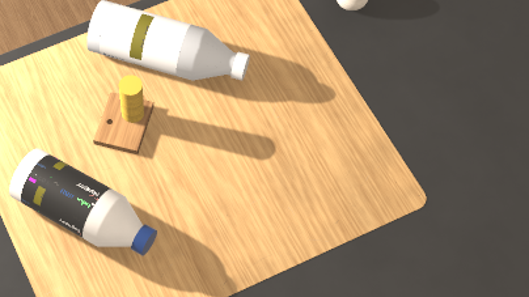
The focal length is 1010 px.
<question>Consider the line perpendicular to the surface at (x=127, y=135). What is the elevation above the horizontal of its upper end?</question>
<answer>Approx. 90°.</answer>
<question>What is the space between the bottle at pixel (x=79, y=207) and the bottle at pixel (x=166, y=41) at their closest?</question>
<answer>Approx. 0.142 metres.</answer>
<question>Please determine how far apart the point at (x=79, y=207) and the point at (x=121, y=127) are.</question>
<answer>Approx. 0.133 metres.</answer>
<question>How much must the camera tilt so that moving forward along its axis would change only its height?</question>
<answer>Approx. 28°.</answer>
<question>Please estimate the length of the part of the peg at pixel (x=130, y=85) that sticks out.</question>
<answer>Approx. 0.060 metres.</answer>
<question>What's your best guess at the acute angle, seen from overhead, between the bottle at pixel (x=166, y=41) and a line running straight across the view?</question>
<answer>Approx. 16°.</answer>
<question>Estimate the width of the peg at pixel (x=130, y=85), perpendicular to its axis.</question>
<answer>Approx. 0.025 metres.</answer>
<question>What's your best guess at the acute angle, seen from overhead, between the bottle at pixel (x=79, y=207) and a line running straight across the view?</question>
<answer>Approx. 29°.</answer>
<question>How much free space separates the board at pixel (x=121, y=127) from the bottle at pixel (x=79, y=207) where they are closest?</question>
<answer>Approx. 0.052 metres.</answer>
